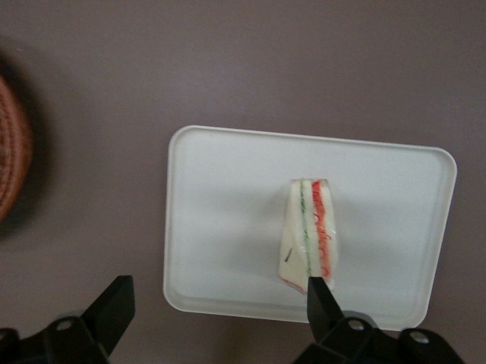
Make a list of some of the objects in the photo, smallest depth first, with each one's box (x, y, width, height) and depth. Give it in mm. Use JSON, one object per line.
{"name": "brown wicker basket", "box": [0, 77, 33, 144], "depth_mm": 337}
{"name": "sandwich", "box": [279, 179, 59, 114], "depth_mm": 340}
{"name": "white plastic tray", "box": [164, 126, 292, 204], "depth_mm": 400}

